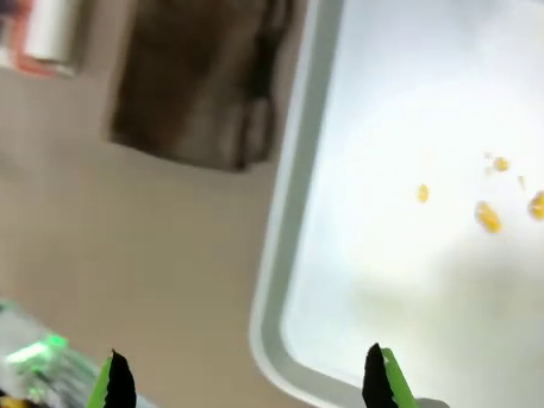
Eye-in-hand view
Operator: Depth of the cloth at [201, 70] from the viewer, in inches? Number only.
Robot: 13.8
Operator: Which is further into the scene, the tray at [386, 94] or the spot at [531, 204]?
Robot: tray at [386, 94]
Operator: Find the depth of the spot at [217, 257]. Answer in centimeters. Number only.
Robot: 37.2
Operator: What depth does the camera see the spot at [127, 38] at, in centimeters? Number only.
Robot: 39.2
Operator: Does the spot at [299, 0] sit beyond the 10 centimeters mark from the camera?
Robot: Yes
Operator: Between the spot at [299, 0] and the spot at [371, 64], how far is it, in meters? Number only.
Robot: 0.080
